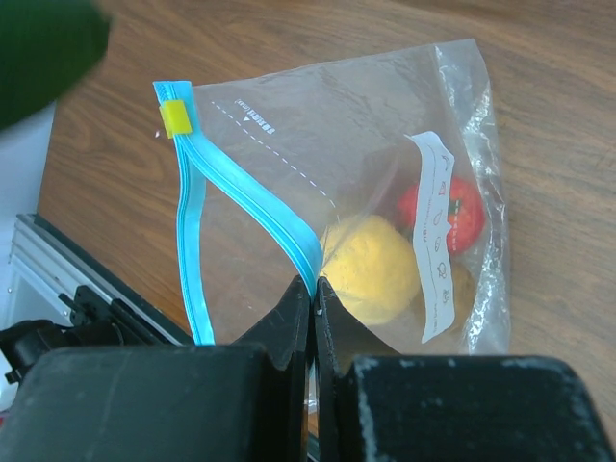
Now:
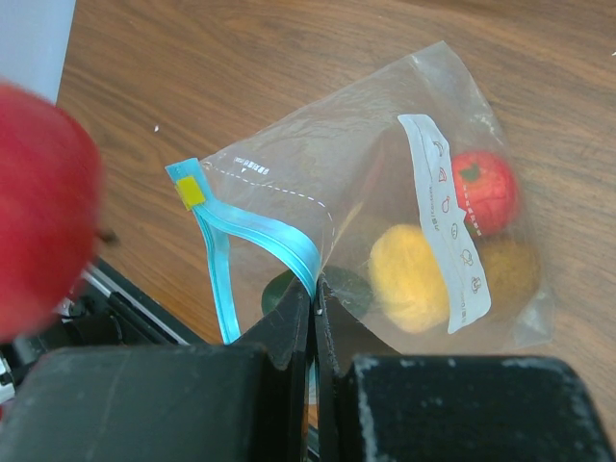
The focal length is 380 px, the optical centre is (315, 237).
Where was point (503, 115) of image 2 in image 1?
[515, 125]
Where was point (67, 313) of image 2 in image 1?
[69, 321]
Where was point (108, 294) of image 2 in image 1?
[109, 301]
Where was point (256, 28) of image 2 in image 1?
[259, 32]
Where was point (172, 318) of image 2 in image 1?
[175, 326]
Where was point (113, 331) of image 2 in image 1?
[114, 338]
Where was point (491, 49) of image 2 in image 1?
[502, 56]
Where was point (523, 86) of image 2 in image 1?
[535, 94]
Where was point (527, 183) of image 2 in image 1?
[540, 195]
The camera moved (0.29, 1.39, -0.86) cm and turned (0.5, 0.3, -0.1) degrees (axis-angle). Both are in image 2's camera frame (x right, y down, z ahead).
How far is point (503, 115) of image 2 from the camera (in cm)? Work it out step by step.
Same point in image 1: (515, 125)
Lens distortion: small
With the camera's turn undone = (515, 125) rotated by (-0.5, -0.3, 0.1) degrees = (512, 129)
Disparity in y = 129 - 115 = 14 px
Pixels from centre = 129 - 237 = -108 px
Depth = (focal length · move down - pixels from centre · move ahead) / disparity = (380 · 1.39 - (-108) · (-0.86)) / 14 = (528.2 - 92.88) / 14 = 435.32 / 14 = 31.1 cm
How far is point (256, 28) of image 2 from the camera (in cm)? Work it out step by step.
Same point in image 1: (259, 32)
Lens distortion: small
With the camera's turn undone = (259, 32) rotated by (-0.5, -0.3, 0.1) degrees = (258, 36)
Disparity in y = 36 - 28 = 8 px, too small to triangulate
Depth ≈ 40.8 cm
